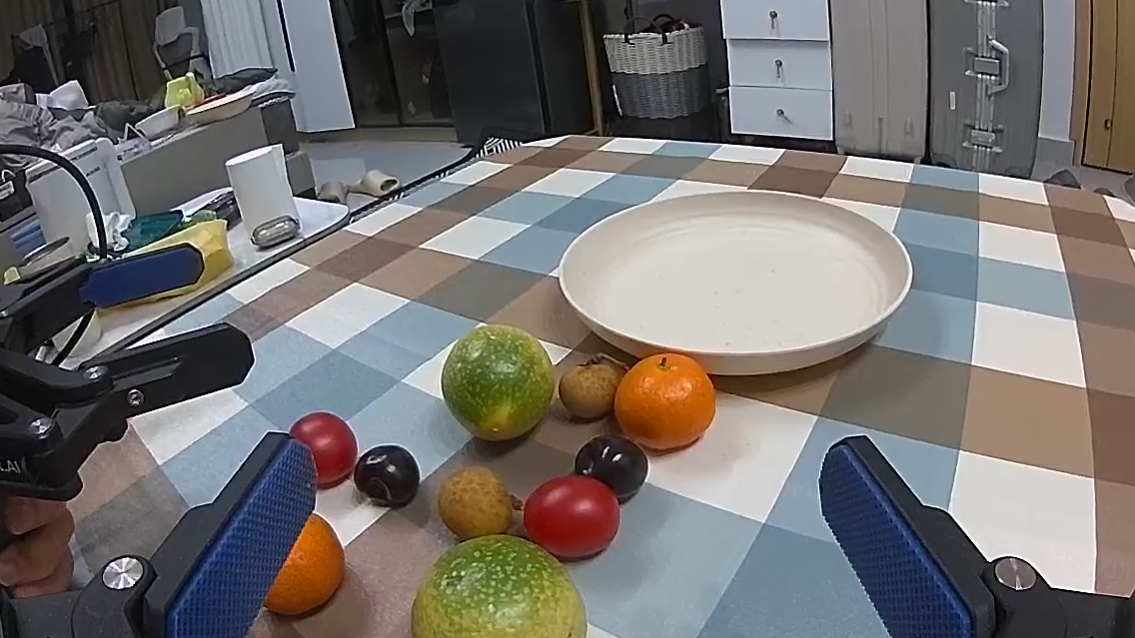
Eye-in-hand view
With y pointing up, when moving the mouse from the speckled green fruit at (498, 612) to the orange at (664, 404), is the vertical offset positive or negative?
Positive.
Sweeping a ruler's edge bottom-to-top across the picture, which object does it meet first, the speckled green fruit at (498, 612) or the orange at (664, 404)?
The speckled green fruit.
